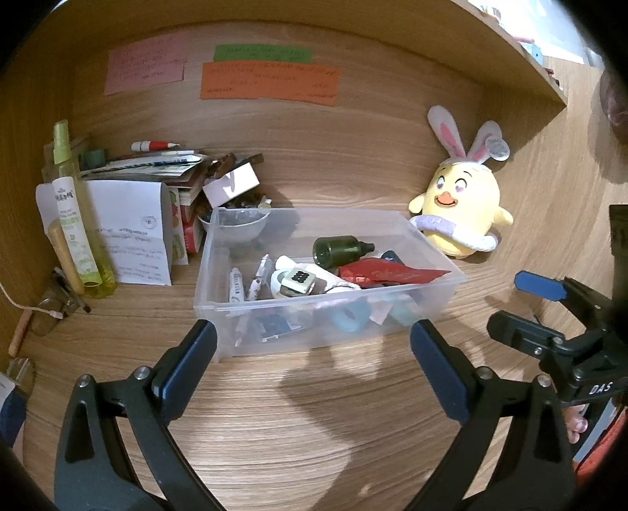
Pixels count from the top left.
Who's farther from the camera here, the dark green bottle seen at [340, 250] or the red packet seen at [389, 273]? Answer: The dark green bottle.
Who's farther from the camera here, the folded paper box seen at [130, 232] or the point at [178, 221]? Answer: The point at [178, 221].
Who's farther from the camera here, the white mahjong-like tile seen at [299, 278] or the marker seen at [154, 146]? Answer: The marker.
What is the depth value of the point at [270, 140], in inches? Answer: ~13.5 in.
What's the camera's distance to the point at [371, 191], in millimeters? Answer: ~432 mm.
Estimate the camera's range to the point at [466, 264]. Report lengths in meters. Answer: ~0.387 m.
